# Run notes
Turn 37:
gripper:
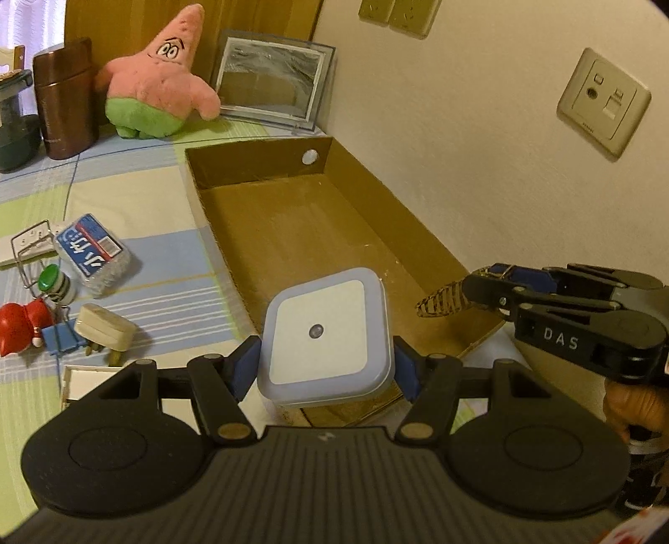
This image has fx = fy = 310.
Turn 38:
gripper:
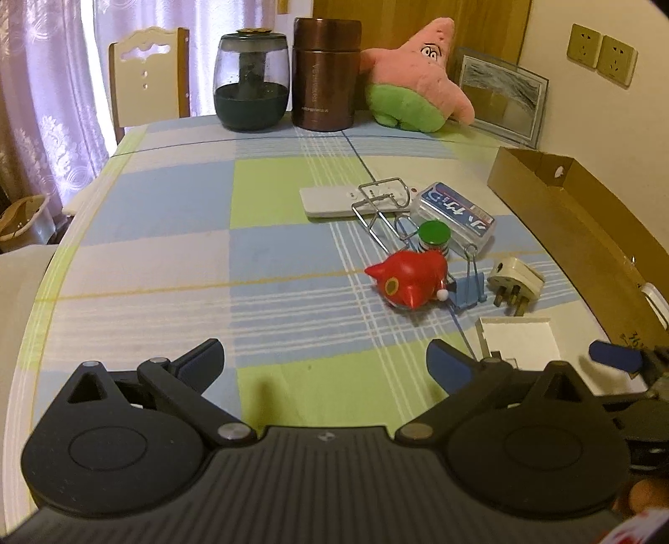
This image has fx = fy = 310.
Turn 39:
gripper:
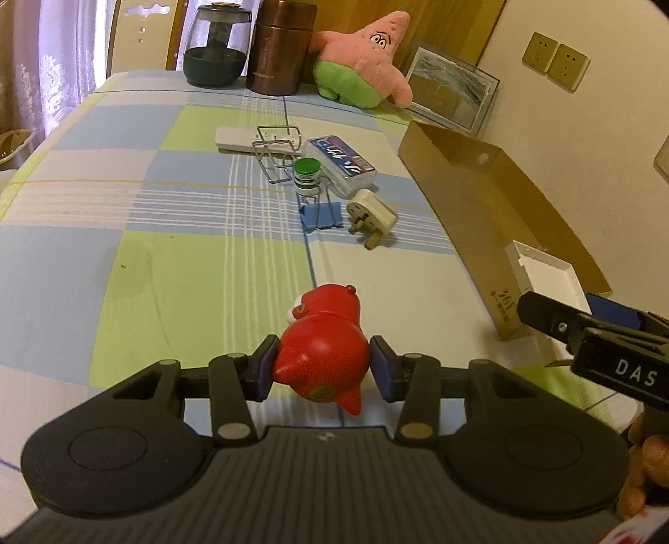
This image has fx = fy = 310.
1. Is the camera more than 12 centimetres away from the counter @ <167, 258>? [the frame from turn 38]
yes
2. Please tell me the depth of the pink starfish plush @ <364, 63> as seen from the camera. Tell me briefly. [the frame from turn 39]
That's 47.8 centimetres.
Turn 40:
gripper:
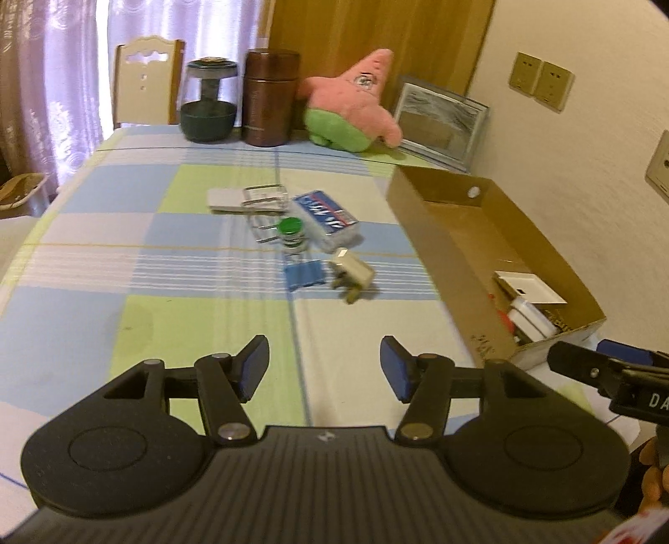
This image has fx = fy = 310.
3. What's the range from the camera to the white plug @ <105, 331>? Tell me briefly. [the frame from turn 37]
I'd say 19.0 centimetres.
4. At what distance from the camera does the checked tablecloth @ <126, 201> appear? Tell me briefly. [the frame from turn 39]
The depth is 26.4 centimetres.
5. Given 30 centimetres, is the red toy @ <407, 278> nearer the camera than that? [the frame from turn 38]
yes
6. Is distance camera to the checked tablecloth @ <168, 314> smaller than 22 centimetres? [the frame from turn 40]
no
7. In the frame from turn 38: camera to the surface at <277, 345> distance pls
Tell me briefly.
About 21.3 centimetres.
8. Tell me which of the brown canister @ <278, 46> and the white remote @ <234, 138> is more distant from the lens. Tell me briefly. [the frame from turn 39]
The brown canister is farther.
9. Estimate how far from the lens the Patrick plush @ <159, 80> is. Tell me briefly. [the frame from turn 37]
I'd estimate 35.9 centimetres.
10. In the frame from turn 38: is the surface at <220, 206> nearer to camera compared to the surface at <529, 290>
no
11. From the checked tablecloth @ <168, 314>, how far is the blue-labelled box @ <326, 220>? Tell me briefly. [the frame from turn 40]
21.0 centimetres or so.
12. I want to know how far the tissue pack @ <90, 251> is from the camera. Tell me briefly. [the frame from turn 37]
Estimated at 23.5 centimetres.
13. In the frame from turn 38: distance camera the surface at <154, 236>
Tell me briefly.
The surface at <154, 236> sits about 27.8 centimetres away.
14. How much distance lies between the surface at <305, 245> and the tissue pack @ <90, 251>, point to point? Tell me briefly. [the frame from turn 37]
About 23.3 centimetres apart.
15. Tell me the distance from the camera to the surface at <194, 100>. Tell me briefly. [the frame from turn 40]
Around 51.0 centimetres.
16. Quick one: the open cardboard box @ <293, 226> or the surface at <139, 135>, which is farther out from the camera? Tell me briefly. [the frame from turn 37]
The surface at <139, 135>.
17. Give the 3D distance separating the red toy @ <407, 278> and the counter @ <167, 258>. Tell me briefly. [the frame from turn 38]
The distance is about 20.8 centimetres.
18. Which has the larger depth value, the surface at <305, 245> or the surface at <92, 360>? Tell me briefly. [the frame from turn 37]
It's the surface at <305, 245>.
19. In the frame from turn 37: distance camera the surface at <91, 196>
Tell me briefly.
It's about 32.3 centimetres away.
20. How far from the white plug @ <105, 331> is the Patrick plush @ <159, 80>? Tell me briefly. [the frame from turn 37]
It comes to 37.9 centimetres.
